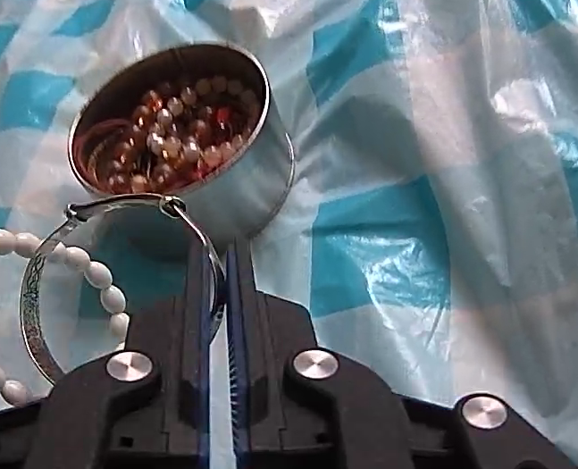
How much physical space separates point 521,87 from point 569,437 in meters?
0.131

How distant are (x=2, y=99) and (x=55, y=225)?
0.124 metres

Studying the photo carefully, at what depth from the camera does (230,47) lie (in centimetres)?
25.4

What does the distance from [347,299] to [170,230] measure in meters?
0.086

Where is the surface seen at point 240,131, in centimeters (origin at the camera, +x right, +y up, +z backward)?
(-2.3, 4.8, -25.6)

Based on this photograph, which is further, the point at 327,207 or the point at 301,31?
the point at 301,31

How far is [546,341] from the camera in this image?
0.170 metres

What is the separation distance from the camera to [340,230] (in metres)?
0.226

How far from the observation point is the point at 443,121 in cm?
21.2

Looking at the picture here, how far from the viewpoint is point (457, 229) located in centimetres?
20.2

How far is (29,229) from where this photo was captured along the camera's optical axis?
0.271 m

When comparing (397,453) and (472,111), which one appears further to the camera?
(472,111)

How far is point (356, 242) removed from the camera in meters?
0.220

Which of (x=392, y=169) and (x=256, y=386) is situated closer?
(x=256, y=386)

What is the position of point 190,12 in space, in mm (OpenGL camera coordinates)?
(-65, 149, -347)

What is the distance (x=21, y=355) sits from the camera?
0.775ft
